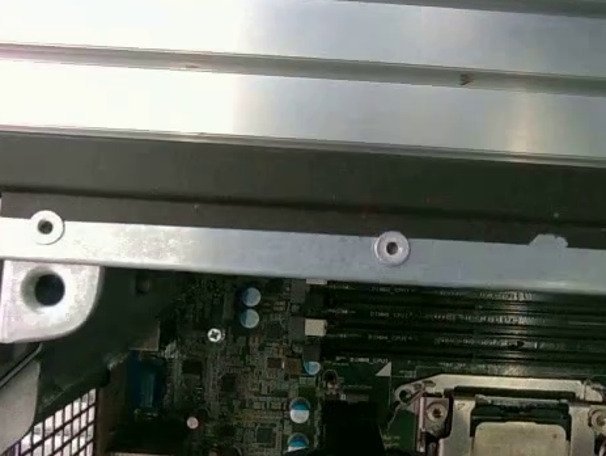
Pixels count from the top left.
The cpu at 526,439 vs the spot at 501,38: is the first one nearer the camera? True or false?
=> True
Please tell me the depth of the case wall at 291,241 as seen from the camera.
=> Around 7.5 cm
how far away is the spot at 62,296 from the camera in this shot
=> Around 7.9 cm
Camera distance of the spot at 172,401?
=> Around 22.0 cm
